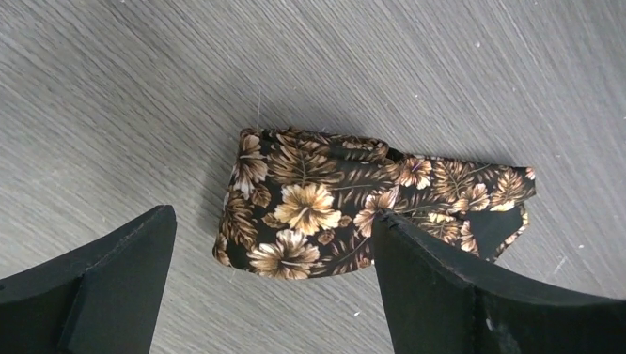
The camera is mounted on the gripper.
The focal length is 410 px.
> Give me the difference in range between pixel x=615, y=130 and pixel x=213, y=158, the first being farther.
12.5 cm.
> Give me the difference in range between pixel x=364, y=342 and pixel x=237, y=202, the first being farther.
10.3 cm.
> Give me the difference in range between pixel x=386, y=120 and pixel x=251, y=255, the first being farther.
6.0 cm.
> Does the gap between the lens and pixel x=455, y=325 exceed 5.9 cm?
Yes.
